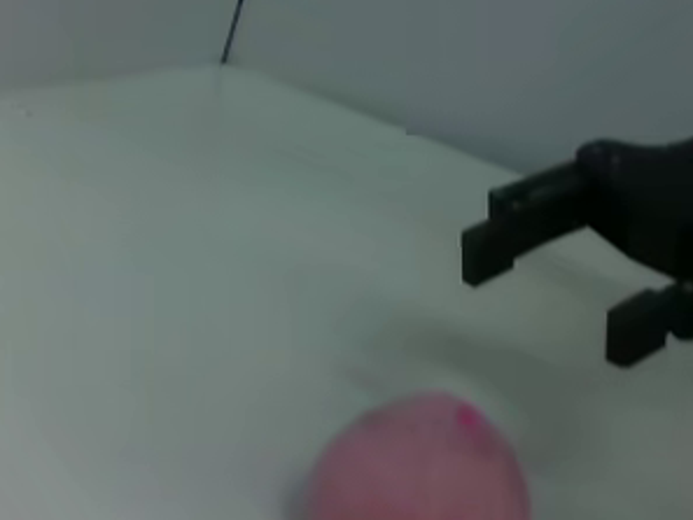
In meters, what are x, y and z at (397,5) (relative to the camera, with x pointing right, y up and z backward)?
(0.031, 0.154, -0.861)

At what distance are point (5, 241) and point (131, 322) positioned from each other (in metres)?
0.070

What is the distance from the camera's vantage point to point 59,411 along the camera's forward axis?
0.426 m

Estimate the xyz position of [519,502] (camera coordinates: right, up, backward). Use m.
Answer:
(0.046, -0.065, -0.386)

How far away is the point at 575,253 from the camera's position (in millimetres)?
739

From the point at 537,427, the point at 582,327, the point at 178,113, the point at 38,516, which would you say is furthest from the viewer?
the point at 178,113

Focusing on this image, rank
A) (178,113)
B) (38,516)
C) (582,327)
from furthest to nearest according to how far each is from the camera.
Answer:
1. (178,113)
2. (582,327)
3. (38,516)

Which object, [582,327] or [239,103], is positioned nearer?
[582,327]

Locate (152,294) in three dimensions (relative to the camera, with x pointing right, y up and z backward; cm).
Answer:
(-7.3, -1.3, -52.9)

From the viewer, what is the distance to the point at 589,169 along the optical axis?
17.73 inches

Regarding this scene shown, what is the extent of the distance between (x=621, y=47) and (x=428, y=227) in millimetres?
189

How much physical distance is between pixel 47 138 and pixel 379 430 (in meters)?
0.335

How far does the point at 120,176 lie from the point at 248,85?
0.792 feet

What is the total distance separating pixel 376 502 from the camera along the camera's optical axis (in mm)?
371

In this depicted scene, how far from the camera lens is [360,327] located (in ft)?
1.836

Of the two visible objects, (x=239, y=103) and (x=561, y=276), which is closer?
(x=561, y=276)

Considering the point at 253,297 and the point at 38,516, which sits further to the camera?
the point at 253,297

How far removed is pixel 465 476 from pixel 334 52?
545 millimetres

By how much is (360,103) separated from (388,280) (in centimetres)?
28.7

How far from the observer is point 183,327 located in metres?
0.510

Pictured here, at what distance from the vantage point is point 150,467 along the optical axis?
41.2 centimetres

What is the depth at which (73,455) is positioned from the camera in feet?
1.326

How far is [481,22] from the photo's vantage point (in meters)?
0.844
